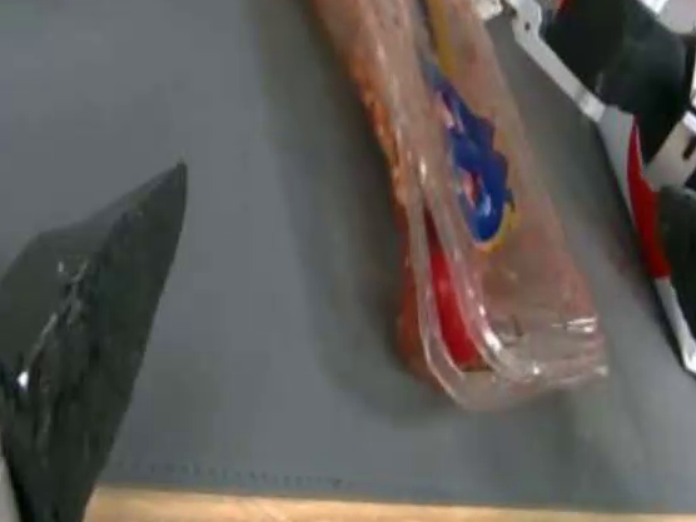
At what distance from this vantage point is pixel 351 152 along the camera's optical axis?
24.2 cm

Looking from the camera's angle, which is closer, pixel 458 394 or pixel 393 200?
pixel 458 394

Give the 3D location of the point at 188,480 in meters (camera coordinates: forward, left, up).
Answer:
(0.147, 0.037, -0.038)

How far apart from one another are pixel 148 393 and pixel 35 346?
72mm

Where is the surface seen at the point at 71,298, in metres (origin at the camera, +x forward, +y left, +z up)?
(0.086, 0.038, -0.004)

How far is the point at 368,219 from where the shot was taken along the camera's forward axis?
23.2cm

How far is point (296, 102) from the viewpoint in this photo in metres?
0.231

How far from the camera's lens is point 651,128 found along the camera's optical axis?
0.210 m

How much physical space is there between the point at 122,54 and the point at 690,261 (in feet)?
0.516

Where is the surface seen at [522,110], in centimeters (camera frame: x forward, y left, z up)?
(37.7, -11.0, 7.1)

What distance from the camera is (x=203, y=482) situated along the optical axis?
0.149 meters

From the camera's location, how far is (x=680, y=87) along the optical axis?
0.197 meters

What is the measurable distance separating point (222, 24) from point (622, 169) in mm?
323

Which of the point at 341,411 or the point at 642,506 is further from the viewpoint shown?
the point at 642,506

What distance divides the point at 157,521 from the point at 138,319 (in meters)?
0.048

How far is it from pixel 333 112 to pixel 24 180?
125 millimetres

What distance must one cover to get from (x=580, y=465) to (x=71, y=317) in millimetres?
224

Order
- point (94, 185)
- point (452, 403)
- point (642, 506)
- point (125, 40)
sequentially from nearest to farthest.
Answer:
point (94, 185), point (125, 40), point (452, 403), point (642, 506)

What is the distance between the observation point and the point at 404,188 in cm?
20.1

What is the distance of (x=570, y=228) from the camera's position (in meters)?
0.348

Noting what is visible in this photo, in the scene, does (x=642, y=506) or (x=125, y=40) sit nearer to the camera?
(x=125, y=40)

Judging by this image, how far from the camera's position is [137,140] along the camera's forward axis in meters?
0.175

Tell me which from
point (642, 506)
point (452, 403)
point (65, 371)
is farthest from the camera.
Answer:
point (642, 506)
